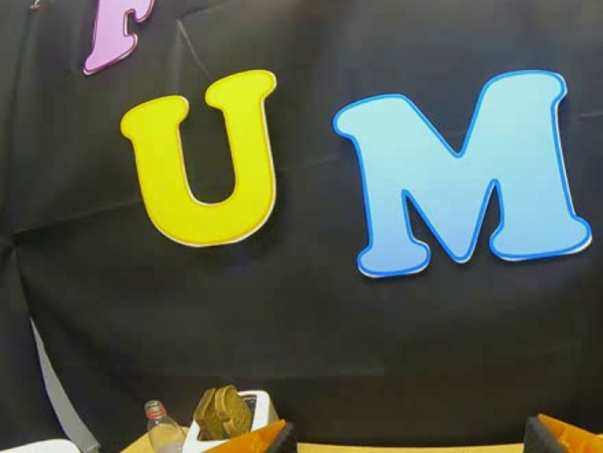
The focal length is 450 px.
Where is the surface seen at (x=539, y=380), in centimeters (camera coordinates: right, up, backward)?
(35.6, -27.4, -56.9)

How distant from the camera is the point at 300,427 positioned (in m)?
0.743

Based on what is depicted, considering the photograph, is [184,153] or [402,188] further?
[184,153]

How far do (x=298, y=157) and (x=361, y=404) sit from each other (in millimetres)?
476

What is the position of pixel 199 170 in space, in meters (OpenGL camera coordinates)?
(-0.185, 0.111, -0.769)

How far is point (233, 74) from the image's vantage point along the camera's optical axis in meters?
0.733

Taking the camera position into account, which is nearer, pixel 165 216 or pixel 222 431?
pixel 222 431

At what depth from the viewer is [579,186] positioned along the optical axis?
1.730ft

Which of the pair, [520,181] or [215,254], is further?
[215,254]

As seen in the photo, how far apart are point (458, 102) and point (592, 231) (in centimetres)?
29.2

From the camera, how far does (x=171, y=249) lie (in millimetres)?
800

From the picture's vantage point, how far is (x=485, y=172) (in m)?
0.579

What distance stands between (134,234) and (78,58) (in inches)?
17.49

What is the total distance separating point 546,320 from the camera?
0.560 metres

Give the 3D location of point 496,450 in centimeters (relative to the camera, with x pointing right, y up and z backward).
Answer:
(28.8, -40.7, -56.3)

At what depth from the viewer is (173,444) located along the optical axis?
1.878ft

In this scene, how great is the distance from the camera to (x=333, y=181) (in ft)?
2.215

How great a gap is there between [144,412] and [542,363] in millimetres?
826

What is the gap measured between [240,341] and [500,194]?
0.522 meters

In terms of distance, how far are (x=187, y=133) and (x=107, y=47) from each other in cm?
31.6

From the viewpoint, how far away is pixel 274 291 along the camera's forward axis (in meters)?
0.730
